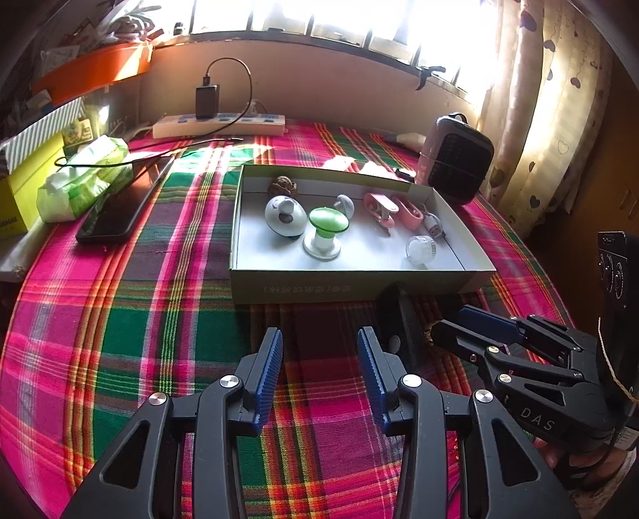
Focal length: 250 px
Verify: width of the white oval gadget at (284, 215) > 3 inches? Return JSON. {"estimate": false}
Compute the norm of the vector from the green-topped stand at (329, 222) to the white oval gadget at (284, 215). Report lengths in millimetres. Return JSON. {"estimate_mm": 41}
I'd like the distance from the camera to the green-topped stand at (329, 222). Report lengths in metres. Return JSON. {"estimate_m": 0.191}
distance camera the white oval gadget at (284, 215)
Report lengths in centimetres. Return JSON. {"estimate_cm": 20.5}
